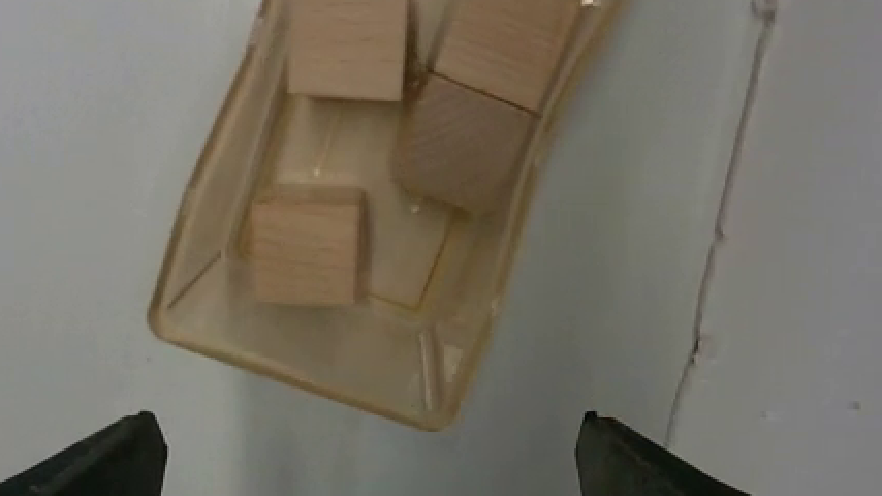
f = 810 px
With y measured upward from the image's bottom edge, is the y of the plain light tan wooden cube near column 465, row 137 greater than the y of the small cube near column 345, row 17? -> no
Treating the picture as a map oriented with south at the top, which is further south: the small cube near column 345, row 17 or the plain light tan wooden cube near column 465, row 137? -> the small cube
